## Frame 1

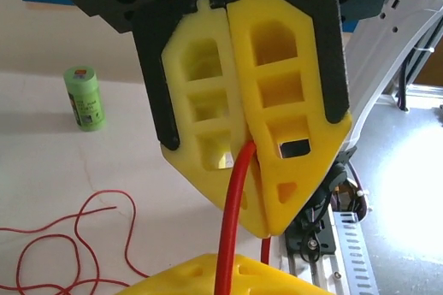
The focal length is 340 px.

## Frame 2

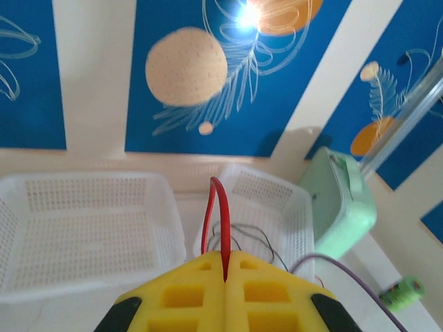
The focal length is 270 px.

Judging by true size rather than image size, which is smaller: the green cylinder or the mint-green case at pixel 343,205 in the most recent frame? The green cylinder.
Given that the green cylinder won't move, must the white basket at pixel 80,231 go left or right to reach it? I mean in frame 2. Right.
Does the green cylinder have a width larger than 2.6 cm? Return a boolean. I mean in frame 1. True
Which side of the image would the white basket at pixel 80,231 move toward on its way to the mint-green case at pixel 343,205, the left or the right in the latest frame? Right.
